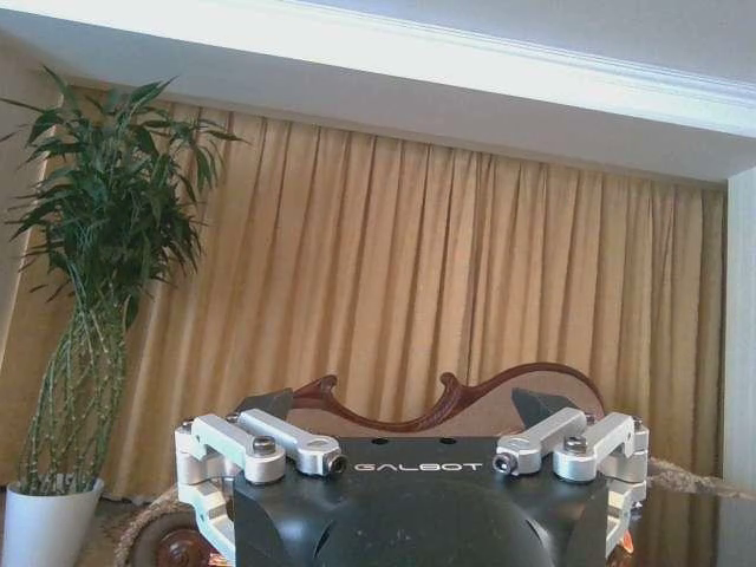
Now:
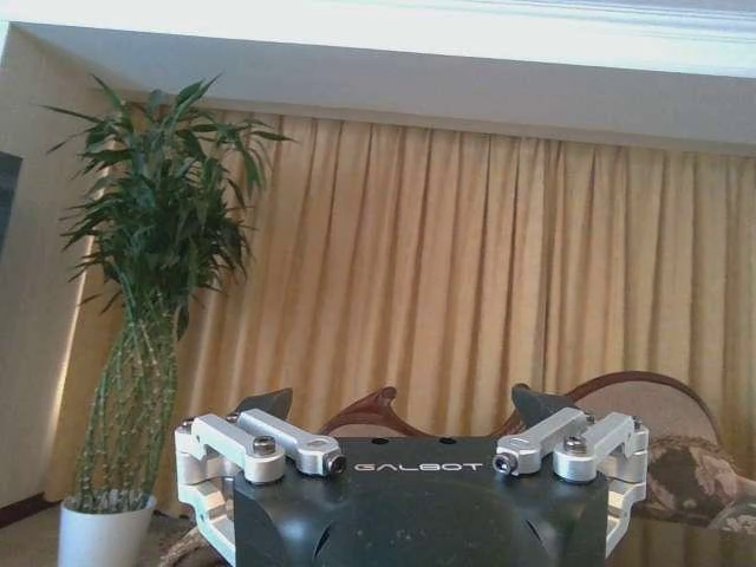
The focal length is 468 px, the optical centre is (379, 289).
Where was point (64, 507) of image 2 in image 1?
[10, 490]
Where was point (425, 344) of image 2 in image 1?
[364, 335]
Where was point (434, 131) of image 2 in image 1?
[377, 138]
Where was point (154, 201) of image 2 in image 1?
[107, 194]
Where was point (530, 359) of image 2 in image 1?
[457, 350]
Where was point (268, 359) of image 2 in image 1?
[214, 348]
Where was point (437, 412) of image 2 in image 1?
[373, 398]
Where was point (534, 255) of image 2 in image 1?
[464, 257]
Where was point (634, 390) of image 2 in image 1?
[542, 378]
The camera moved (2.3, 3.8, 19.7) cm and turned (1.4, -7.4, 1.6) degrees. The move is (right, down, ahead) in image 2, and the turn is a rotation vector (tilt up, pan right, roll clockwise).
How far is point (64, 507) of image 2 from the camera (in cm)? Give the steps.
Match in image 1: (10, 490)
Lens distortion: small
Corrected for the turn = (10, 490) rotated by (-1.4, 7.4, -1.6) degrees = (102, 495)
Disparity in x = 102 - 64 = 38 px
Pixels from centre = 102 - 379 = -277 px
Depth = (focal length * move right - pixels from centre * move ahead) / disparity = (468 * 2.3 - (-277) * 19.7) / 38 = (1076.4 - (-5456.9)) / 38 = 6533.3 / 38 = 171.9 cm
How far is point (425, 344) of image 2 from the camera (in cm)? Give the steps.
Match in image 1: (364, 335)
Lens distortion: small
Corrected for the turn = (364, 335) rotated by (-1.4, 7.4, -1.6) degrees = (426, 346)
Disparity in y = 346 - 344 = 2 px, too small to triangulate
Estimated depth ~ 249.6 cm
